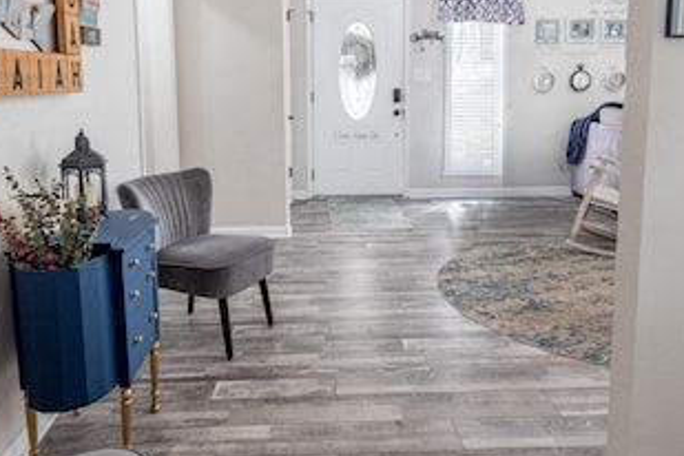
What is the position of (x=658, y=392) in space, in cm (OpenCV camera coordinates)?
(85, 43, 167)

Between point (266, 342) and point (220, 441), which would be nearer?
point (220, 441)

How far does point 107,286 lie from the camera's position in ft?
5.66

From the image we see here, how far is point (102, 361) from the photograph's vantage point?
1.74 metres

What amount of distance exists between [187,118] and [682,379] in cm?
346

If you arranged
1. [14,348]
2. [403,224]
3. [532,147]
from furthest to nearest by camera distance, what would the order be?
[532,147], [403,224], [14,348]

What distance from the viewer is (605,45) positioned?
554cm

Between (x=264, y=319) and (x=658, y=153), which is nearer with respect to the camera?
(x=658, y=153)

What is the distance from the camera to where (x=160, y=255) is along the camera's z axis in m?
2.53

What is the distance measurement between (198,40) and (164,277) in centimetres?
219

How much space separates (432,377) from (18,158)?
178 cm

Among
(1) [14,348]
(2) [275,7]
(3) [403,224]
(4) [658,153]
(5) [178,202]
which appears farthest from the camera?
(3) [403,224]

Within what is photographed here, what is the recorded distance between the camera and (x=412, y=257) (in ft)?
13.1

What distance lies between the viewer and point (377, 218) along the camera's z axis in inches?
197

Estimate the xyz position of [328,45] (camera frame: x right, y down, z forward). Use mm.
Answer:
(-138, -1806, 5361)

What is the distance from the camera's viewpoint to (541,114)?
223 inches

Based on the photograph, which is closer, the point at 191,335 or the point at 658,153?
the point at 658,153

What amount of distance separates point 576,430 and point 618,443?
44cm

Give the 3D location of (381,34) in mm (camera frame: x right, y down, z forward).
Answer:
(380, -1914, 5365)

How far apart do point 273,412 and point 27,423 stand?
2.70ft

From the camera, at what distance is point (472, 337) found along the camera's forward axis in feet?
9.33

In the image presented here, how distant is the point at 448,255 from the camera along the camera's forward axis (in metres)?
4.03

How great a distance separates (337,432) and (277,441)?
21 cm
